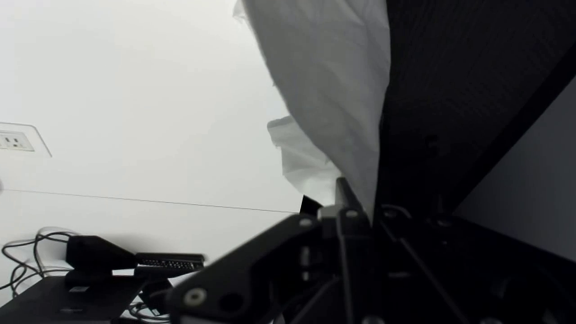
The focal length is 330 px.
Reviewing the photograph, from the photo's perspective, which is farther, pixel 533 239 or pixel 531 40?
pixel 533 239

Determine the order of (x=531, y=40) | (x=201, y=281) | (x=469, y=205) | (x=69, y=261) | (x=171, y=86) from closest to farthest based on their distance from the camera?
(x=201, y=281)
(x=171, y=86)
(x=69, y=261)
(x=531, y=40)
(x=469, y=205)

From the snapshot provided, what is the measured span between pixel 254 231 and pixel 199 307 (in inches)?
26.95

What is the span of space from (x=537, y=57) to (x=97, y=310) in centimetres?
164.3

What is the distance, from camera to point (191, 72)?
445 millimetres

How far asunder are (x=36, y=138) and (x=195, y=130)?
0.864 ft

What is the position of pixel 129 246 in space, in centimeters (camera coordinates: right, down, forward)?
(-39.4, 20.4, 81.0)

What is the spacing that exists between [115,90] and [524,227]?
161.1cm

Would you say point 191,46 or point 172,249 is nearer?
point 191,46

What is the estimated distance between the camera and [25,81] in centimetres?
45.8

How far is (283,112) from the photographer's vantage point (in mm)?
492

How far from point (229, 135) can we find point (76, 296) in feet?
1.806

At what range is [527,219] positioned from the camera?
140.6 cm

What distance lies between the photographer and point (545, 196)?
1.319 metres

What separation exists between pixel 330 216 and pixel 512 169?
5.595 ft

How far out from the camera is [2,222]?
2.375 ft

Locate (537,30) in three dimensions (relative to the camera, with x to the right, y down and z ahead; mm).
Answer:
(895, -484, 1200)

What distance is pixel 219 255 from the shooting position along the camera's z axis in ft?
2.769

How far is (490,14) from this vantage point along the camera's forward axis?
116.0 cm

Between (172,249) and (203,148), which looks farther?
(172,249)

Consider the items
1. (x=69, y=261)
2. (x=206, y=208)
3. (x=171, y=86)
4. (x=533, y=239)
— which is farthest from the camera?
(x=533, y=239)

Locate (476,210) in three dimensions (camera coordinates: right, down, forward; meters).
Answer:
(0.987, 0.251, 1.753)

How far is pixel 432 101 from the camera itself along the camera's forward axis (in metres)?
1.441
